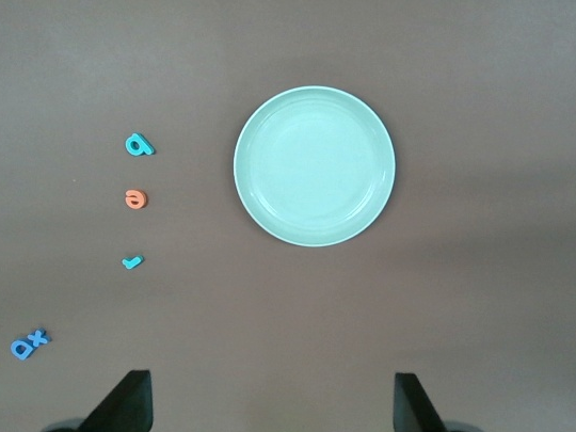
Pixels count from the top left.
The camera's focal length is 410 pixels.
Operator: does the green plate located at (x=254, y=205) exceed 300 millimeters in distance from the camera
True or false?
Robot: True
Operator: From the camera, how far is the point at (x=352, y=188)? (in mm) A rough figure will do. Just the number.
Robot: 533
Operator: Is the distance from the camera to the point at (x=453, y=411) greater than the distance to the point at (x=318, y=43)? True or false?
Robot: True
